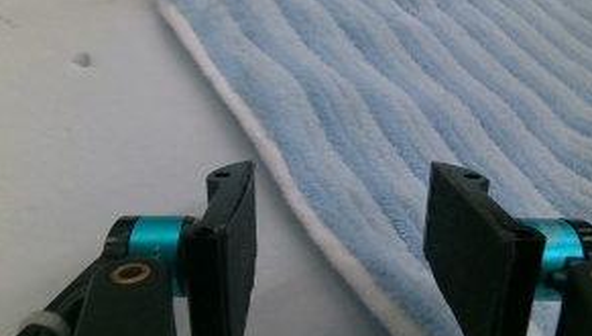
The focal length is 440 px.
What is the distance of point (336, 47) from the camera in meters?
0.175

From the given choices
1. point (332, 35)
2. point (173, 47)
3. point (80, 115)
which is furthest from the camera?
point (332, 35)

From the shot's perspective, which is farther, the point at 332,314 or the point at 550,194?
the point at 550,194

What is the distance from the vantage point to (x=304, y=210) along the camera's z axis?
0.422 ft

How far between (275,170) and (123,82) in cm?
5.8

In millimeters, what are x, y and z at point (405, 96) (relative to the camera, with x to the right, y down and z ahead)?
(41, -27, 166)

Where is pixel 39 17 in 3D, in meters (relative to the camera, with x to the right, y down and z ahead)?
(-0.089, -0.053, 0.154)

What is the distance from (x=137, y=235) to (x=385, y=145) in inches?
3.79

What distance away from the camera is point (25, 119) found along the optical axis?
0.129 m

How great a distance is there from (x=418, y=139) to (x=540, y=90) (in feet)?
0.231

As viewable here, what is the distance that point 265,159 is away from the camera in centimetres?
13.7

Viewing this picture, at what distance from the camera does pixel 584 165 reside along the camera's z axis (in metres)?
0.162

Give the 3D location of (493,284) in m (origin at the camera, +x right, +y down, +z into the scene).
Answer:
(0.033, 0.019, 0.073)

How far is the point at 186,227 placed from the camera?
0.072 metres

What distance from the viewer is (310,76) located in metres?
0.162

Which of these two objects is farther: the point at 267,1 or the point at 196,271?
the point at 267,1

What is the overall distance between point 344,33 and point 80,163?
11.3 centimetres

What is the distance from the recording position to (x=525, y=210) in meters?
0.135

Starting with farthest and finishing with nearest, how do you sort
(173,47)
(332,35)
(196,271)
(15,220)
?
1. (332,35)
2. (173,47)
3. (15,220)
4. (196,271)

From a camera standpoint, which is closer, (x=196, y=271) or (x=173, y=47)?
(x=196, y=271)

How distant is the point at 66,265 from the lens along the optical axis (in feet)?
0.350

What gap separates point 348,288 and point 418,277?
0.020 meters

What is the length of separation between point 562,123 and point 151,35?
161 mm
